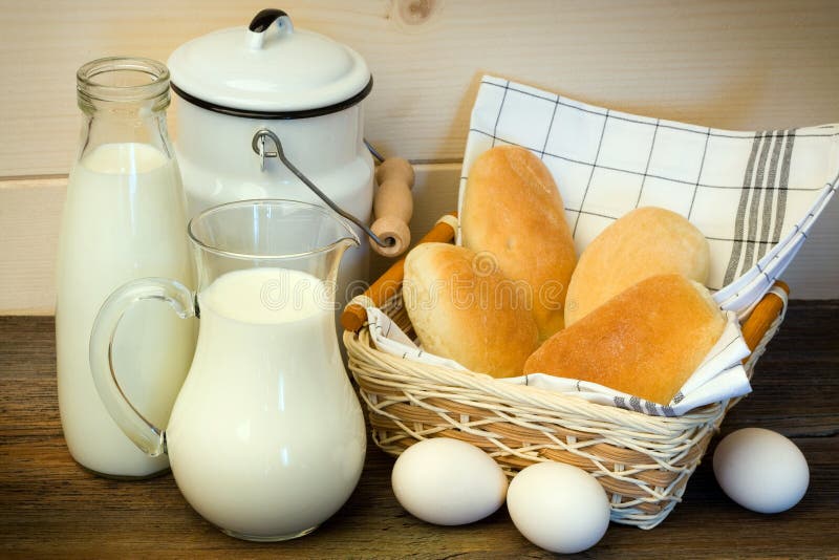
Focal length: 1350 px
### checking depth order, the white towel with grey stripe at (670, 176) or the glass milk bottle at (122, 253) nearer the camera?
The glass milk bottle.

### Depth of the wicker basket at (537, 415) from the viewer? No need to be exact. Say it as you would aloud.
Seventy centimetres.

### Need depth of the golden brown bun at (638, 339) from the camera. No need to be exact. Say it as you would aloud.
Seventy-two centimetres.

### How much jaw opening does the golden brown bun at (638, 339) require? No need to be exact. Say it as you would aloud.
Six centimetres.

### Judging by the image, how wide do you think the glass milk bottle at (122, 253) is? No need to be exact. Say it as you would aloud.
Seven centimetres.

### Find the true width of the white egg at (448, 481). No need to be exact. Say it as you would aloud.
Four centimetres.

